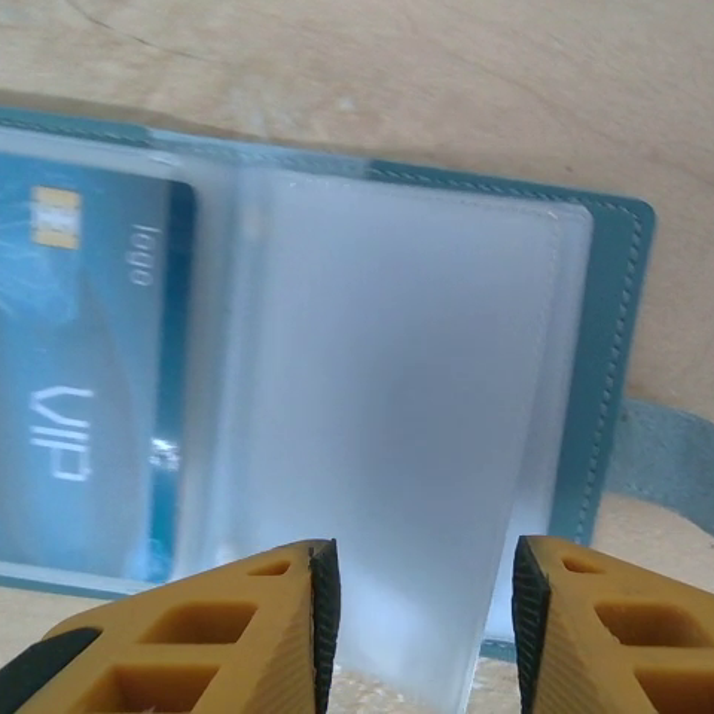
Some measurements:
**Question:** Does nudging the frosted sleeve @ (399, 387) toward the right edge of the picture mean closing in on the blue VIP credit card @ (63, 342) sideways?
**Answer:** No

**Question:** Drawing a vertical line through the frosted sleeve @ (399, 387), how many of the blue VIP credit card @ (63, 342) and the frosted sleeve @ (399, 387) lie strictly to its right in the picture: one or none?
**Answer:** None

